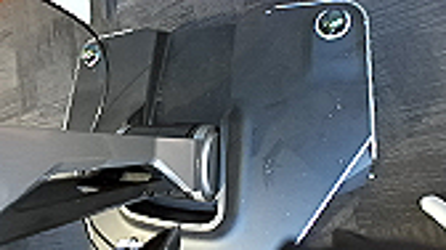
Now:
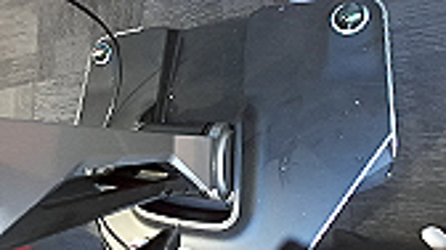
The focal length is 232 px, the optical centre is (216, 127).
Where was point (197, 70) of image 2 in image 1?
[186, 72]
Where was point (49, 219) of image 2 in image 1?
[24, 220]
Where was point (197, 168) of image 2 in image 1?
[181, 171]
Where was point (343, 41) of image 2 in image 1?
[327, 46]
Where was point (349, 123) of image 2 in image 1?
[331, 126]
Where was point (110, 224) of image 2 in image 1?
[96, 224]
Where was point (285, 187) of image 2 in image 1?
[269, 189]
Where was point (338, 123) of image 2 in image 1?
[321, 126]
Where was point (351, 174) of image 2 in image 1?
[333, 176]
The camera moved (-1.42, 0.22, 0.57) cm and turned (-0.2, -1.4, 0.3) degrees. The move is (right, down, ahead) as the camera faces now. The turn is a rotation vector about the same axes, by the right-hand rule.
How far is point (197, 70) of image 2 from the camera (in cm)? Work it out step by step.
In image 1: (186, 72)
Lens distortion: small
With the camera's turn undone = (186, 72) rotated by (0.2, 1.4, -0.3) degrees = (191, 71)
Shift in x = 191 - 197 = -6 px, too small to triangulate
Estimated depth ~ 51.8 cm
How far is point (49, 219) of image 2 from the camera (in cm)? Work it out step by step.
In image 1: (24, 220)
Lens distortion: small
With the camera's turn undone = (24, 220) rotated by (0.2, 1.4, -0.3) degrees = (34, 218)
Shift in x = 34 - 49 = -15 px
Pixels from centre = 34 - 216 = -182 px
Depth = (focal length * move right - pixels from centre * move ahead) / shift = (232 * (-1.42) - (-182) * 0.57) / (-15) = (-329.44 - (-103.74)) / (-15) = -225.7 / (-15) = 15.0 cm
